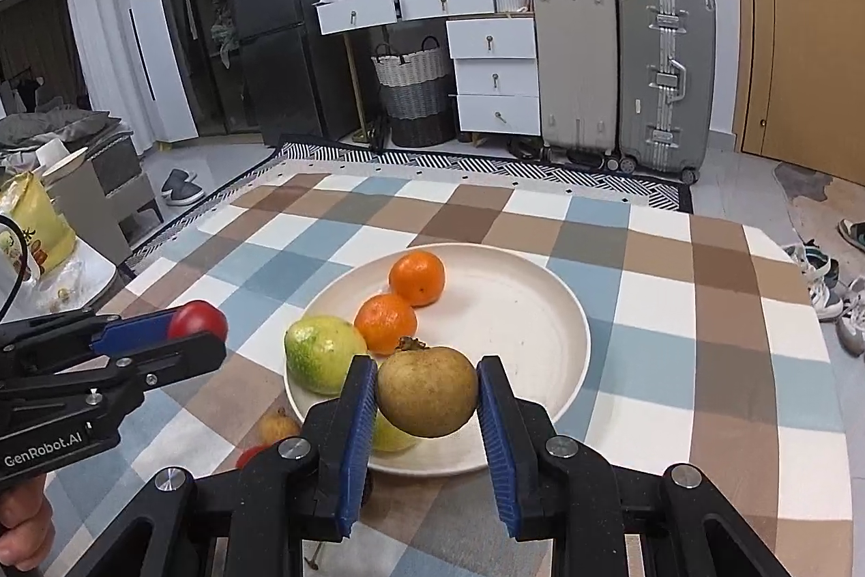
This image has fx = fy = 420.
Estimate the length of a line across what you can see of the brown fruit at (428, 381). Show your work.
True span: about 2.5 cm
Endpoints: (416, 436), (437, 347)
Apparent span = sqrt((437 - 416)^2 + (436 - 347)^2) = 91 px
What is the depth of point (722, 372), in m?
0.222
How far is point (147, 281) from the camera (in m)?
0.414
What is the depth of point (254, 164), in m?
2.059
